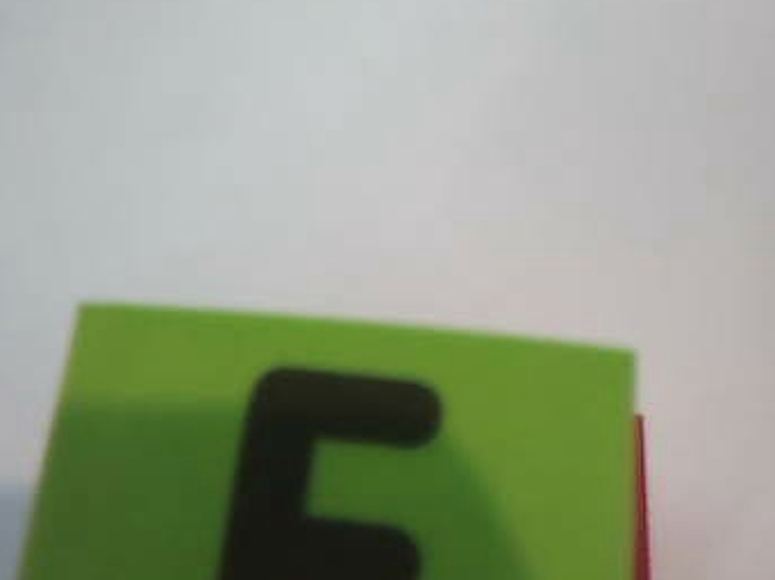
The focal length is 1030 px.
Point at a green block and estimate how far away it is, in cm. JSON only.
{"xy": [328, 547], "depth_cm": 8.3}
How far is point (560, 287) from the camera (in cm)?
19.6
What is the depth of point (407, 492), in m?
0.085
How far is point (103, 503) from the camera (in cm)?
8.4
